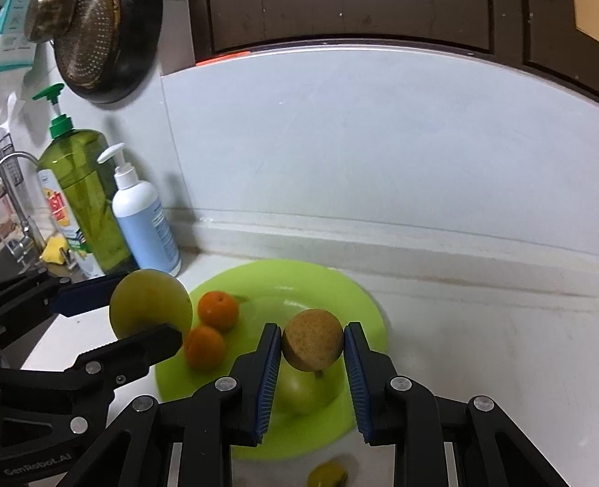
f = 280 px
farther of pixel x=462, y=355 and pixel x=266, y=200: Pixel x=266, y=200.
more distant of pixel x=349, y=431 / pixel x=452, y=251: Pixel x=452, y=251.
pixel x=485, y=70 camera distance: 0.176 meters.
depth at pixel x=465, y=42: 0.210 meters.
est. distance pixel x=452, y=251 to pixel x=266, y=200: 0.225 meters.
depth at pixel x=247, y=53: 0.260 meters.
